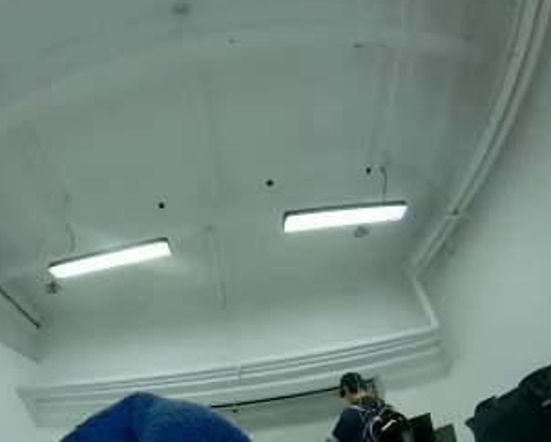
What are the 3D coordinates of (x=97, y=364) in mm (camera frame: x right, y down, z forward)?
(-2058, 1666, 2502)

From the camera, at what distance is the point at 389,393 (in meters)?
3.015

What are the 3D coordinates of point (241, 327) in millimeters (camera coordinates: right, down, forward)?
(-339, 1213, 3061)

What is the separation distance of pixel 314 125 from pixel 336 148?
340 mm

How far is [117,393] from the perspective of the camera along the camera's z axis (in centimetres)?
222.4

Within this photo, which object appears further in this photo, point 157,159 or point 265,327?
point 265,327

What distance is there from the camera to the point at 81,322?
2.851 metres

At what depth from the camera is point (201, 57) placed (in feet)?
6.194

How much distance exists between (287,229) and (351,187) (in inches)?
42.52

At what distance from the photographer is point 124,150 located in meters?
2.169

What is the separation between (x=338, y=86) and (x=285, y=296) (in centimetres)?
224.4

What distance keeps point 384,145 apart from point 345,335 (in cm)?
200.7

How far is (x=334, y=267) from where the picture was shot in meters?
3.703

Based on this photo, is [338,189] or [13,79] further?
[338,189]

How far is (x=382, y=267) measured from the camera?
149.08 inches

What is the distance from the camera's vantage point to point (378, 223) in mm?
3406

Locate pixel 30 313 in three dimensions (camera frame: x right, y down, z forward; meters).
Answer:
(-3.284, 1.090, 2.605)

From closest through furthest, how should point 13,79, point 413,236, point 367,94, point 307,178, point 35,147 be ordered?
point 13,79 → point 35,147 → point 367,94 → point 307,178 → point 413,236

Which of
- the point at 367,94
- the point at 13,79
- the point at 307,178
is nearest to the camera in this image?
the point at 13,79

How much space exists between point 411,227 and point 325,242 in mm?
1107

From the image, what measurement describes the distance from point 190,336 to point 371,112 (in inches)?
115.68

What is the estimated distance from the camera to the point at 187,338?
2883 mm
